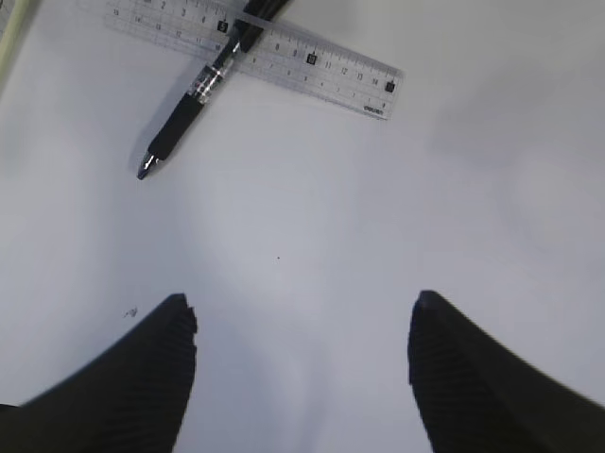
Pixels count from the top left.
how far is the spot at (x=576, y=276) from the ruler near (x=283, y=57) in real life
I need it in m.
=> 0.24 meters
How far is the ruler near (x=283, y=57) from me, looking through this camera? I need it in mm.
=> 257 millimeters
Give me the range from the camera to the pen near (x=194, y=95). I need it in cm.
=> 25 centimeters
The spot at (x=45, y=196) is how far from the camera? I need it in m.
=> 0.26 meters
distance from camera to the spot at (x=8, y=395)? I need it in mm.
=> 282 millimeters
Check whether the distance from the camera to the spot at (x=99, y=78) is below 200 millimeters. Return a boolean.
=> false
